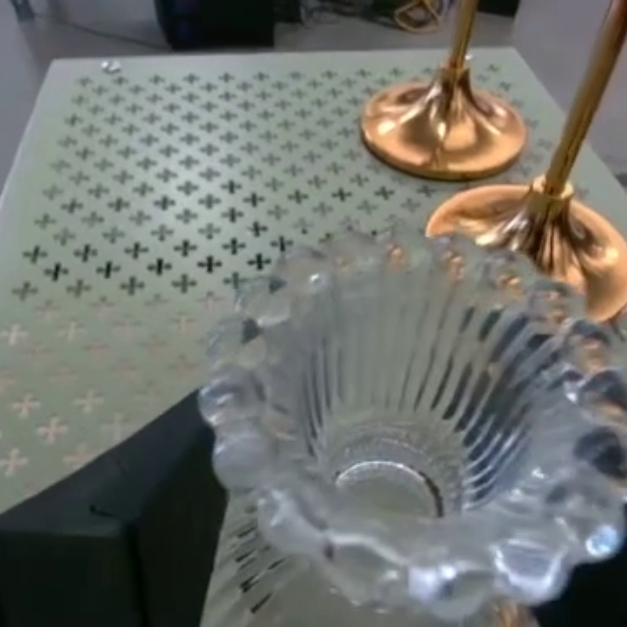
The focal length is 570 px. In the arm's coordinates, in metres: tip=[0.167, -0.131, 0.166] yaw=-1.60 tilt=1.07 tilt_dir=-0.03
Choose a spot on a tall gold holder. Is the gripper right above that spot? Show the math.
Tall gold holder: pixel (443, 129)
Going straight down, the gripper lands at: (365, 406)
Offset right in the picture ≈ 0.042 m
Offset up in the picture ≈ 0.141 m
Picture right, in the arm's axes = (cos(yaw), sin(yaw)) = (cos(-1.60), sin(-1.60)) = (-0.029, -1.000)
Picture up, in the arm's axes = (-sin(yaw), cos(yaw)) = (1.000, -0.029)
Move = offset right * picture right + offset up * picture up = 0.042 * (-0.029, -1.000) + 0.141 * (1.000, -0.029) = (0.140, -0.046) m
Goal = tip + move = (0.167, -0.131) + (0.140, -0.046) = (0.307, -0.177) m
Length of the move = sqrt(0.140^2 + (-0.046)^2) = 0.147 m
Lined up (within 0.02 m)? 0.147 >= 0.02, so no
